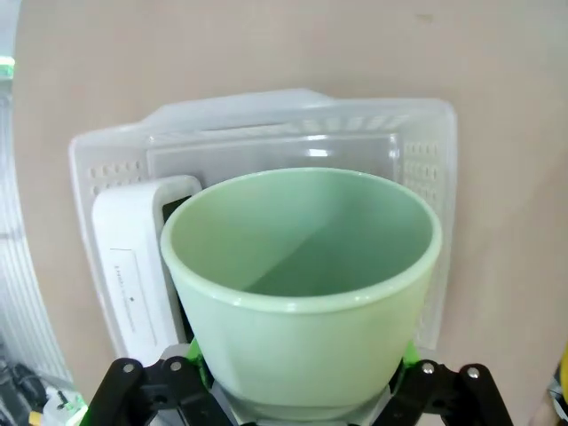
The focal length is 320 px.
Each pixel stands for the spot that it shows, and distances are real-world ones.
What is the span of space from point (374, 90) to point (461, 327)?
183 mm

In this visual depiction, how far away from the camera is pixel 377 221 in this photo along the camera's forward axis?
11.0cm

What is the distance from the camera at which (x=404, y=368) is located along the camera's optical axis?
0.315 ft

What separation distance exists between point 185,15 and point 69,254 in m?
0.25

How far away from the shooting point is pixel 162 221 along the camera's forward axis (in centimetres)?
17.3

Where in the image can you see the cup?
(302, 294)

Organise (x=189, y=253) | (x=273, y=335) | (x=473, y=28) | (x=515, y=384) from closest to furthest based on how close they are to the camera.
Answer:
(x=273, y=335) < (x=189, y=253) < (x=473, y=28) < (x=515, y=384)

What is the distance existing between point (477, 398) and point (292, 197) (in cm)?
9.4

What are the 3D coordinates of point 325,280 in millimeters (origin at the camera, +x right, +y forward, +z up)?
(19, 131, -24)

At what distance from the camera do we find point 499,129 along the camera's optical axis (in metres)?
0.17

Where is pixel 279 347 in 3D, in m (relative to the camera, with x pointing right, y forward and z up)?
(0.000, 0.070, -0.028)

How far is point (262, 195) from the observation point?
0.12 meters

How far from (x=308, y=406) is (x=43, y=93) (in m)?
0.36

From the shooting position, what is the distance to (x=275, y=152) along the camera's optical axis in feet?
0.68

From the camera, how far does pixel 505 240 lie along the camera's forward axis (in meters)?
0.19

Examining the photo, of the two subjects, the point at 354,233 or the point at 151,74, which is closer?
the point at 354,233

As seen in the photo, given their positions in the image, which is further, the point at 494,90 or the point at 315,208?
the point at 494,90

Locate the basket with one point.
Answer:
(426, 160)

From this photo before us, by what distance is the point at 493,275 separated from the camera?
19.6cm
